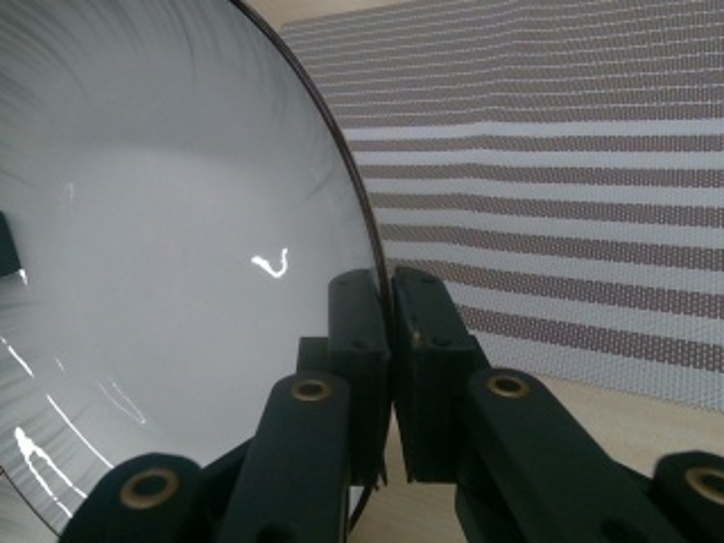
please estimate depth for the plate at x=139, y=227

16.5 centimeters

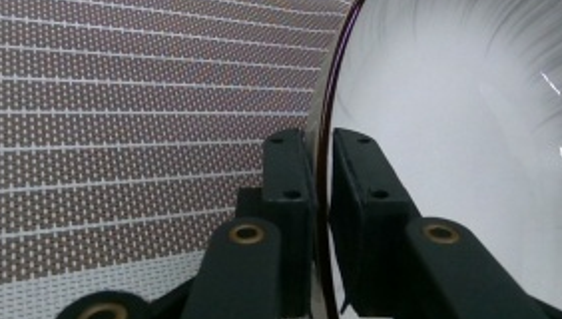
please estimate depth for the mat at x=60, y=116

13.6 centimeters

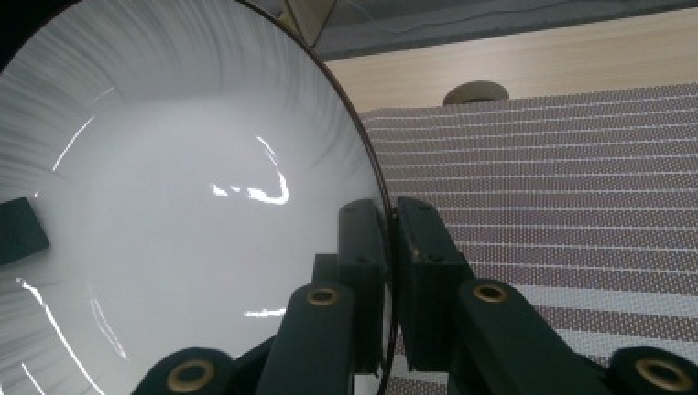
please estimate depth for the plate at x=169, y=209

16.7 centimeters

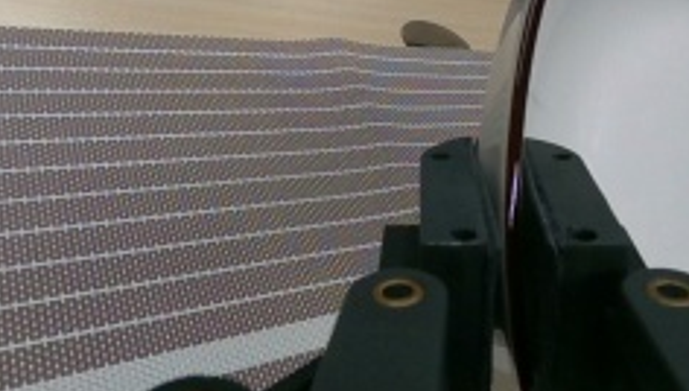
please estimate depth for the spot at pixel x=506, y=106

9.2 centimeters

